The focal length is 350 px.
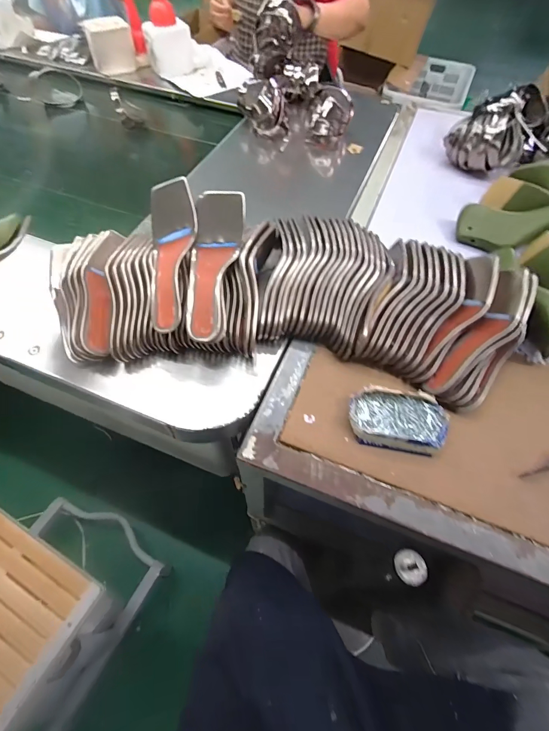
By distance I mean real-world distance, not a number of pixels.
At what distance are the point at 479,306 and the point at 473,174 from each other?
0.487 m

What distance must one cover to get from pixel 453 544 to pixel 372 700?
0.710 feet

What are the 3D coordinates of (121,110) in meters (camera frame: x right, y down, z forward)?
(-0.405, -0.673, 0.928)

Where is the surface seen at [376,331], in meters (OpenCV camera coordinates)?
(0.155, -0.051, 0.534)

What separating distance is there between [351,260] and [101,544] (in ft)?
3.474

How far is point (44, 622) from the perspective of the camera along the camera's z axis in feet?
2.126

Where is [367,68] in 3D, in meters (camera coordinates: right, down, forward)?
(0.532, -1.701, 2.012)

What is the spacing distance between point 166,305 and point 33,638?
0.660 m

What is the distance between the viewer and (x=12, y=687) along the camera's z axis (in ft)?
1.989

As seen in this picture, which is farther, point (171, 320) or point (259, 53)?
point (259, 53)

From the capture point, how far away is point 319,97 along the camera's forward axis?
87.4cm

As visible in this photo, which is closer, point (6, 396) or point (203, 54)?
point (203, 54)

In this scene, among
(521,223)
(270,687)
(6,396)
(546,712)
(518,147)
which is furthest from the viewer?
(6,396)

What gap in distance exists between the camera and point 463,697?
39.7cm

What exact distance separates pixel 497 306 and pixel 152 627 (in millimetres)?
1144

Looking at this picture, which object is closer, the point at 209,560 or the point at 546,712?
the point at 546,712

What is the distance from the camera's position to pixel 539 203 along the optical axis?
68.4cm

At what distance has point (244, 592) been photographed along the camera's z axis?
1.951 feet

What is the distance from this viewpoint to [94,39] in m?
1.040

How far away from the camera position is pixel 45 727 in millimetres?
781

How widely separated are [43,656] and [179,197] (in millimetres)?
813

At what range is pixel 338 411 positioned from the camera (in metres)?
0.508

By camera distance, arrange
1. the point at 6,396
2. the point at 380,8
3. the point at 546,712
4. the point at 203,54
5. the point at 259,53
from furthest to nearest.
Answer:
the point at 380,8
the point at 6,396
the point at 203,54
the point at 259,53
the point at 546,712
